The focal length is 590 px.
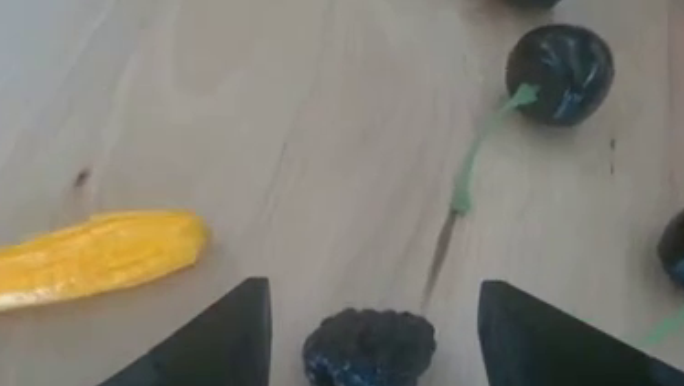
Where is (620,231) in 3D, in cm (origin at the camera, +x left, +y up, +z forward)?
(-6.6, -0.9, 14.3)

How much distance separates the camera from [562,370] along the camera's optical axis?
7.9 cm

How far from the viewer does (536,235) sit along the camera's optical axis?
0.462ft

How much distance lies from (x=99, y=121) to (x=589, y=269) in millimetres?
121

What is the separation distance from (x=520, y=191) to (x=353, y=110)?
0.148ft

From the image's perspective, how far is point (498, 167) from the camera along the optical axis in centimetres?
14.7

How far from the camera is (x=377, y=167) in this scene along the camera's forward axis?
144 millimetres

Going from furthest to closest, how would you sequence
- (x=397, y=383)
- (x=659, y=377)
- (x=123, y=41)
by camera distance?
(x=123, y=41)
(x=397, y=383)
(x=659, y=377)

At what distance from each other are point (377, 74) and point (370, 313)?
6.7 centimetres

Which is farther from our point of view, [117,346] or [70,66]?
[70,66]

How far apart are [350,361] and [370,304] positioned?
0.81 inches

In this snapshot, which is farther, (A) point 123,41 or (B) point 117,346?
(A) point 123,41

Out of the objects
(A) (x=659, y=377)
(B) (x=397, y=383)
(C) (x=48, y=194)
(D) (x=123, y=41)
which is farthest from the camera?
(D) (x=123, y=41)

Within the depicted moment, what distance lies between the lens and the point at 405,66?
0.158 metres

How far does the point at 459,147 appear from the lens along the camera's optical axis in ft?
0.488

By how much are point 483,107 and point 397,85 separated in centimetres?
2.3

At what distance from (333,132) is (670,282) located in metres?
0.086

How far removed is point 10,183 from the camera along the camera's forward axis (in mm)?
132

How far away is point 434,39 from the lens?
16.2 cm

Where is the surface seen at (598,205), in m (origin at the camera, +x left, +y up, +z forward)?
(-0.062, -0.003, 0.146)

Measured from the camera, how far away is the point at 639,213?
0.146 metres

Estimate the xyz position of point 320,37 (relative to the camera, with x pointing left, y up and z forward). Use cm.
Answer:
(0.6, 4.1, 15.9)

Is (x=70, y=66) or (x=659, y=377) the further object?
(x=70, y=66)
